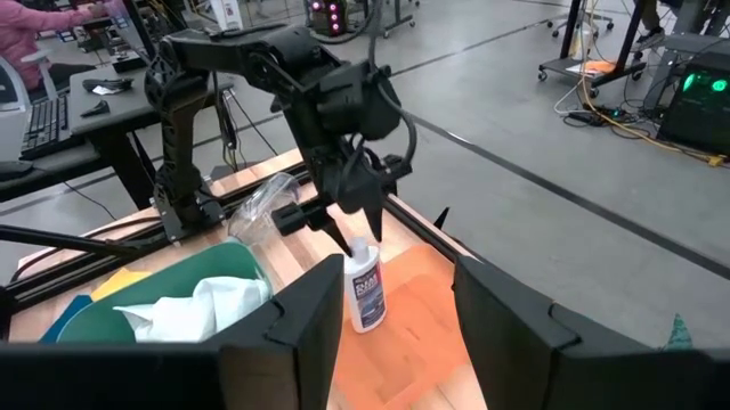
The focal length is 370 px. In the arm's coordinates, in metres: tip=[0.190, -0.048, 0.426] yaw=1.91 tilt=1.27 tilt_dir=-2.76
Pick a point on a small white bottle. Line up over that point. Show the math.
Small white bottle: at (365, 288)
Going straight down, the gripper lands: below the picture
Error right in the picture ≈ -0.047 m
Error up in the picture ≈ 0.267 m
Picture right, in the arm's axes = (cos(yaw), sin(yaw)) = (cos(1.91), sin(1.91)) = (-0.333, 0.943)
Picture up, in the arm's axes = (-sin(yaw), cos(yaw)) = (-0.943, -0.333)
Move = error right · picture right + error up · picture up = -0.047 · (-0.333, 0.943) + 0.267 · (-0.943, -0.333) = (-0.236, -0.133) m
Target = tip + move = (0.190, -0.048) + (-0.236, -0.133) = (-0.046, -0.181) m
Distance to move = √((-0.236)² + (-0.133)²) = 0.271 m
Lined up to begin with (within 0.02 m)? 0.271 ≥ 0.02, so no
